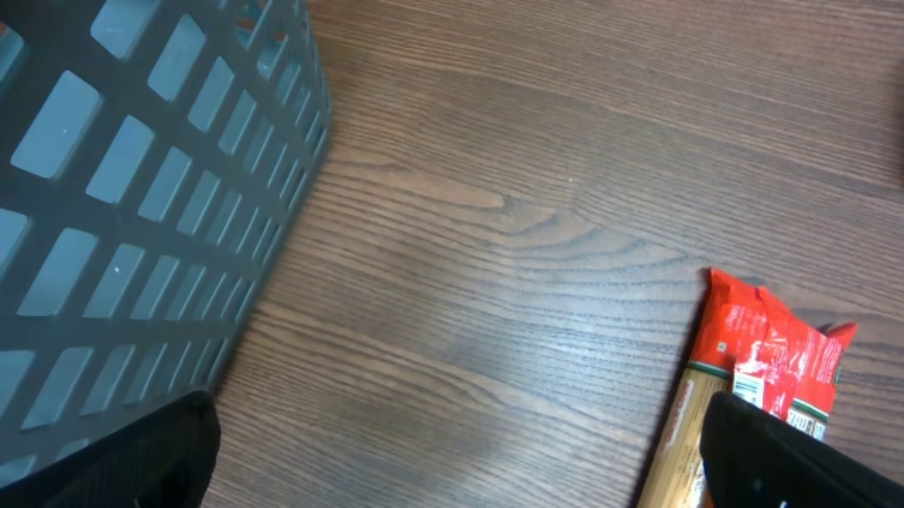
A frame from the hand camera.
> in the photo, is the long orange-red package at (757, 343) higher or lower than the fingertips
higher
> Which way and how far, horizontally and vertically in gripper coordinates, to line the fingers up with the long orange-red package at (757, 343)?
18.2 cm to the right / 9.4 cm down
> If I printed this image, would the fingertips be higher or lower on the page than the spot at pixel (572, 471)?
higher
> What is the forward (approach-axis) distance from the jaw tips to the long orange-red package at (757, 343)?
15.1 cm
